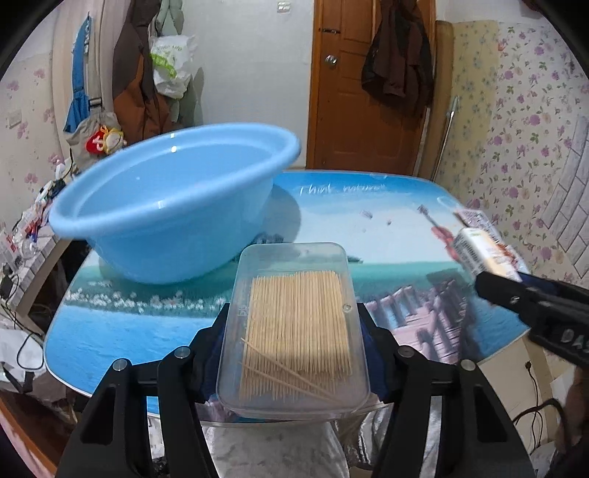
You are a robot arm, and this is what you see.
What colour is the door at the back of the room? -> The door is brown.
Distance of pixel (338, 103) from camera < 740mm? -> Nope
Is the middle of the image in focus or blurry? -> Mostly in focus and clear.
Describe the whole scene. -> A black gripper reaches over a table with a printed beach-like design, with a clear container of thin wooden sticks between its fingers. A large blue basin sits on the left side of the table, and part of another black device holding a pale object shows on the right. Behind the table are a door, hanging clothes and floral wallpaper.
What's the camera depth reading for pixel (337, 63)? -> Roughly 1095mm
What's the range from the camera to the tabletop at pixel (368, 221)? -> Roughly 266mm
